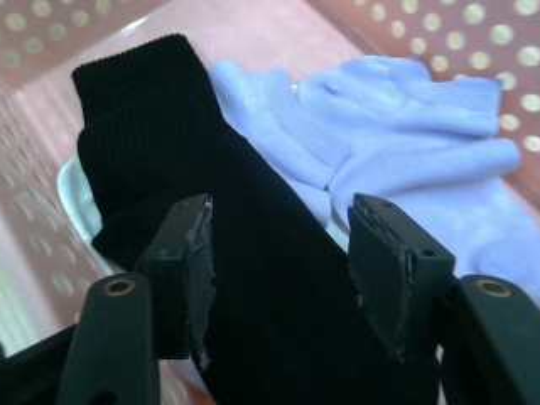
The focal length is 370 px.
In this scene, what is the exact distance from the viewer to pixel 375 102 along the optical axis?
0.643 ft

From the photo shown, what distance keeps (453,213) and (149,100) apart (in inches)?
6.20

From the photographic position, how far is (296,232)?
6.36 inches

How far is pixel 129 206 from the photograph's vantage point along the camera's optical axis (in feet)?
0.50

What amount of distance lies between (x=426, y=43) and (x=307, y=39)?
0.07m

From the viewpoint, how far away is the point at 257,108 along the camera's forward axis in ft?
0.63

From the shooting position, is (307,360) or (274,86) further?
(274,86)

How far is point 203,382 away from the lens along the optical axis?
5.59 inches

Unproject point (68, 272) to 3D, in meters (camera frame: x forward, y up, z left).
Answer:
(0.118, -0.023, 0.067)

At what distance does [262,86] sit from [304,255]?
0.10m

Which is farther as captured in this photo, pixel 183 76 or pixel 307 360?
pixel 183 76

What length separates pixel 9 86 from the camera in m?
0.20

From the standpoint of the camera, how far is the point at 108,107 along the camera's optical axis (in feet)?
0.63

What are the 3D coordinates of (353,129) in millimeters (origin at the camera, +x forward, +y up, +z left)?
(194, 38, -43)

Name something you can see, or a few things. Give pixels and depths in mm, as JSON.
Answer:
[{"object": "lilac sock", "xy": [432, 159], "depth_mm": 168}]

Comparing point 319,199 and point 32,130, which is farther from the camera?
point 32,130

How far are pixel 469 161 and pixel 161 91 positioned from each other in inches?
5.88

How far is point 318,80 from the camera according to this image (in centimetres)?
20.6
